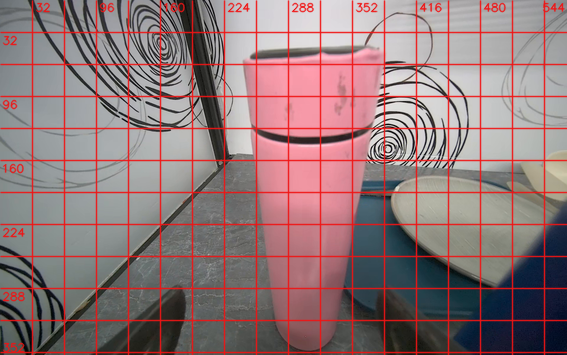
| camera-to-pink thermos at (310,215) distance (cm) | 10 |
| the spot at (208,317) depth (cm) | 21 |
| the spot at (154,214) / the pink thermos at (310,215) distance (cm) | 38 |
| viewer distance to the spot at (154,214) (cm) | 38 |
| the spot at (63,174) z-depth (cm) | 25 |
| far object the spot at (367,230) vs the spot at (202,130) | spot at (202,130) |
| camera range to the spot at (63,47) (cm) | 24 |
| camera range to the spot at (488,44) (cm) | 35 |
